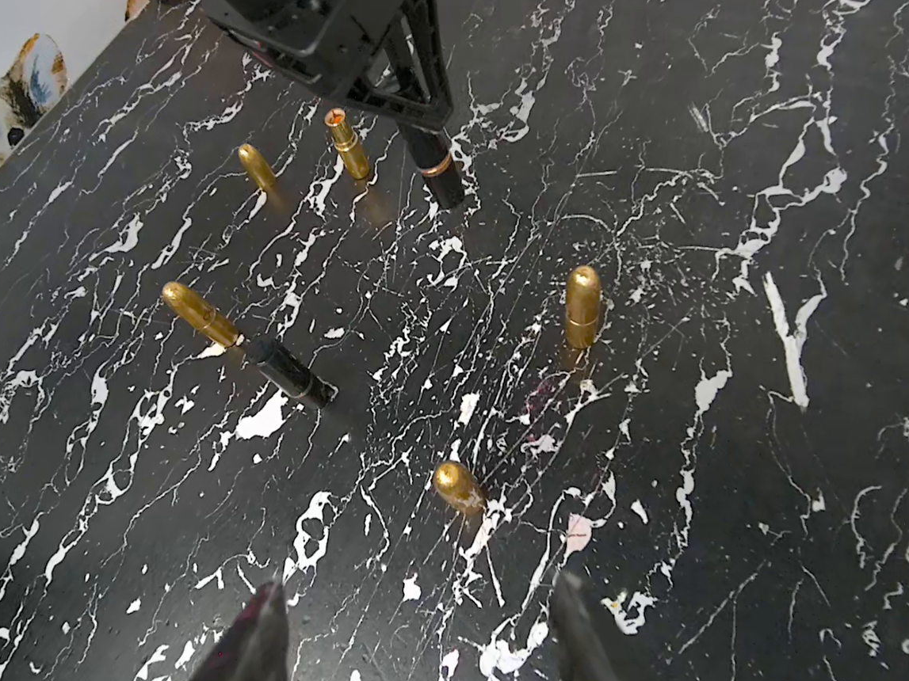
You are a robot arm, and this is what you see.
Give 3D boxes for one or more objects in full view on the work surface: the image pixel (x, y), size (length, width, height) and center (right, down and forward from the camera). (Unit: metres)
gold lipstick cap: [452, 480]; [0.016, 0.013, 0.071]; [0.006, 0.075, 0.291] m
gold lipstick cap: [583, 310]; [0.017, 0.014, 0.070]; [0.075, -0.015, 0.318] m
gold lipstick cap: [193, 309]; [0.016, 0.015, 0.069]; [-0.177, -0.016, 0.371] m

